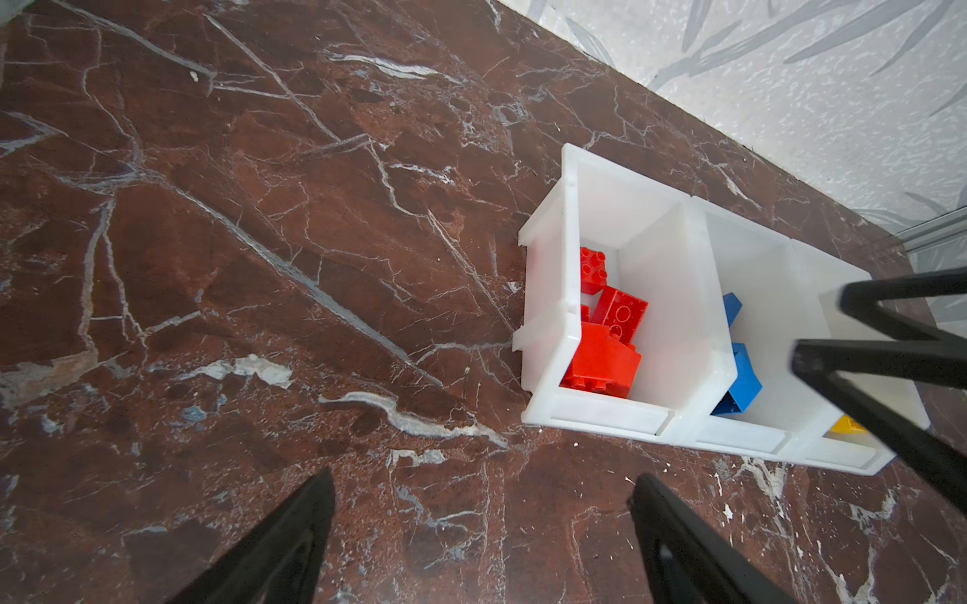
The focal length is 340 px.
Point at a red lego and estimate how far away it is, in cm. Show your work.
Pixel: (592, 258)
Edges: (594, 250), (594, 293)
Span in the image = 293 - 250 = 43 px
True span ≈ 3.5 cm
Depth = focal length · true span / span in the image = 340 · 3.5 / 43 = 27.7 cm
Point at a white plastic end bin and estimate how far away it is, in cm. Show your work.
Pixel: (686, 252)
Edges: (690, 446), (726, 210)
Span in the image = √((726 - 690)² + (446 - 210)²) = 239 px
True span ≈ 18.3 cm
Depth = focal length · true span / span in the image = 340 · 18.3 / 239 = 26.0 cm
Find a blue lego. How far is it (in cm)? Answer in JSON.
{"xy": [747, 386], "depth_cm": 26.7}
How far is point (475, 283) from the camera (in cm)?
27.4
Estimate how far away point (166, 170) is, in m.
0.222
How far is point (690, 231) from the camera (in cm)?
26.3
